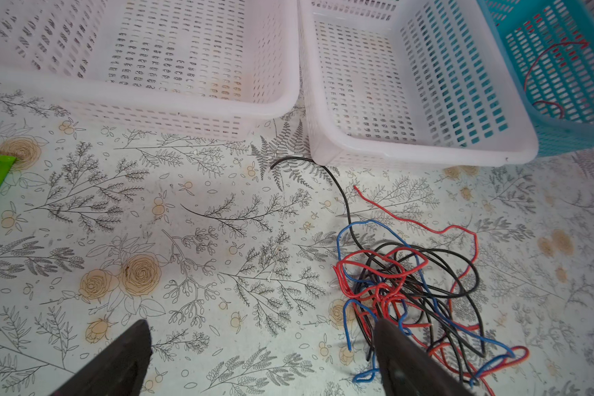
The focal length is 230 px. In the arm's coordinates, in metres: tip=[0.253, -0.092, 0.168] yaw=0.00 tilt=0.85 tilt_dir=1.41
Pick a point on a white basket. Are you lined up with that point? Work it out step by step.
White basket: pixel (412, 97)
Where the gripper would land, going straight down: (234, 310)
Offset right in the picture ≈ 0.279 m
Offset up in the picture ≈ 0.300 m
Picture right, in the arm's axes = (cos(yaw), sin(yaw)) = (cos(0.00), sin(0.00)) = (1.000, 0.000)
Picture up, in the arm's axes = (-sin(yaw), cos(yaw)) = (0.000, 1.000)
Move = offset right * picture right + offset up * picture up = 0.279 * (1.000, 0.000) + 0.300 * (0.000, 1.000) = (0.279, 0.300) m
Goal = tip + move = (0.253, -0.092) + (0.279, 0.300) = (0.532, 0.208) m
Length of the move = sqrt(0.279^2 + 0.300^2) = 0.410 m
Lined up (within 0.02 m)? 0.410 >= 0.02, so no
